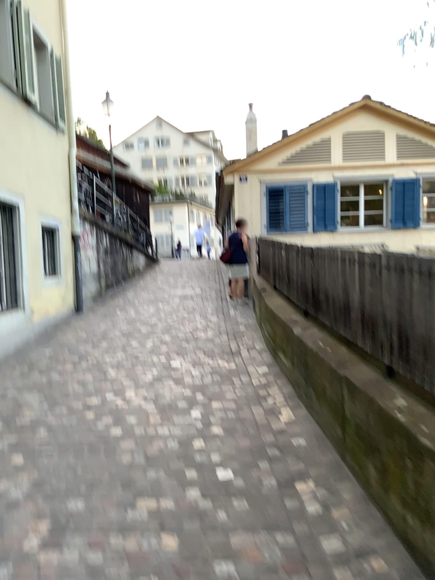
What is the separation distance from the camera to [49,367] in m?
4.95

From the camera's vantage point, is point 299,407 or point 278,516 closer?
point 278,516

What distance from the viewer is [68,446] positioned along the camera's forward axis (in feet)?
10.2

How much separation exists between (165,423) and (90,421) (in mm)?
547

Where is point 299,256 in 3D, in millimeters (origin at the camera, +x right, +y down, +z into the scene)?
(727, -243, 4230)

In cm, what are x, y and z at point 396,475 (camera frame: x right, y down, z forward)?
(78, 83, 208)

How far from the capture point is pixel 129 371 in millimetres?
4727

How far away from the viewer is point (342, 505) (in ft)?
8.05

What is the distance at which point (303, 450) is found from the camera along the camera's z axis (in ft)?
10.1

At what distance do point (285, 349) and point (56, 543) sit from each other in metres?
2.66

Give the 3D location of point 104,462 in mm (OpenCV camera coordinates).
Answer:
(-685, 1088, 2926)

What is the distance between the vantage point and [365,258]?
108 inches

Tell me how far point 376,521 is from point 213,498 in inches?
32.6

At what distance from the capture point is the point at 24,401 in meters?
3.90

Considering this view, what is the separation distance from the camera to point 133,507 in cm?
247

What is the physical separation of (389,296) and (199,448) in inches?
62.1

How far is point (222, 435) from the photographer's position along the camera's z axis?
10.9ft

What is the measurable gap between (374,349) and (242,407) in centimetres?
148

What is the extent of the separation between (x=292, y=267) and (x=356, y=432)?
2189 mm
